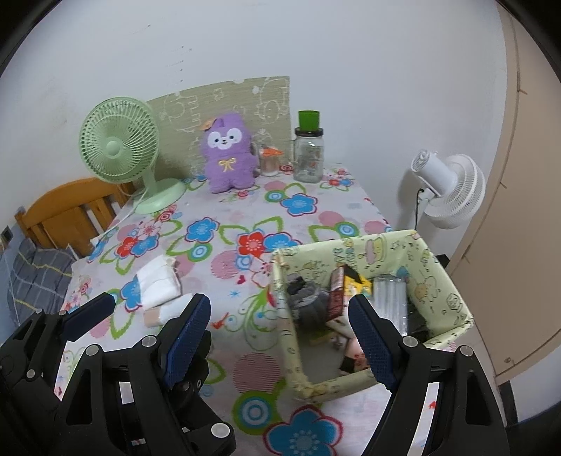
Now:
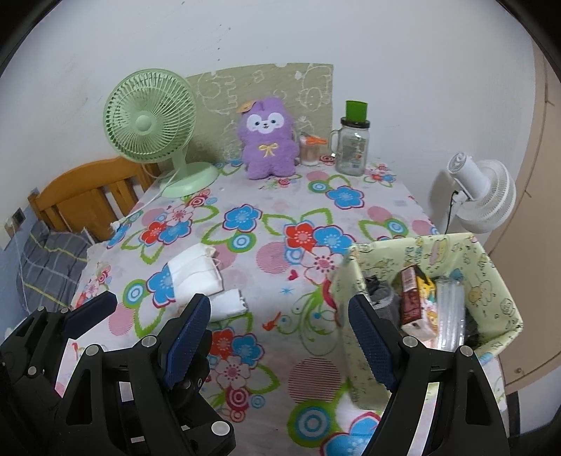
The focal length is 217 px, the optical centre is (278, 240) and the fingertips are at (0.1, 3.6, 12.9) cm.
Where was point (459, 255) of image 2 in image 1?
[403, 253]
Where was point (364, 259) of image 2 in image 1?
[288, 262]
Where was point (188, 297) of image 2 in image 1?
[152, 302]
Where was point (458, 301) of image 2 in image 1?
[399, 298]
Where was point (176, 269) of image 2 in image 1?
[143, 278]
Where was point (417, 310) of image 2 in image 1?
[339, 308]
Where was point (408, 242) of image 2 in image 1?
[336, 243]
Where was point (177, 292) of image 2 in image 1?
[143, 298]
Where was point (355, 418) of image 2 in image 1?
[296, 409]
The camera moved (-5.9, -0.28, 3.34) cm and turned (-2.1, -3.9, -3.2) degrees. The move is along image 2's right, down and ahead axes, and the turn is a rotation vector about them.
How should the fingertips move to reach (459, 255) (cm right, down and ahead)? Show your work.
In image 1: (403, 253)
Lens distortion: too large to triangulate
Depth by eye ≈ 22.0 cm
Right of the camera ≈ 24.9 cm
Down from the camera ≈ 2.1 cm
From the fingertips = (right, down, depth) − fingertips = (24.9, 2.1, 22.0) − (0.1, 3.6, 12.9) = (24.8, -1.5, 9.1) cm
Would closing now pinch that exact spot? no
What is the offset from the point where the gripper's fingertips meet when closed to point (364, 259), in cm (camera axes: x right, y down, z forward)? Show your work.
In image 1: (288, 262)
Lens distortion: too large to triangulate
Depth by eye ≈ 20.8 cm
Right of the camera ≈ 8.8 cm
Down from the camera ≈ 2.0 cm
From the fingertips = (right, down, depth) − fingertips = (8.8, 2.0, 20.8) − (0.1, 3.6, 12.9) = (8.7, -1.6, 7.9) cm
Would closing now pinch that exact spot? no
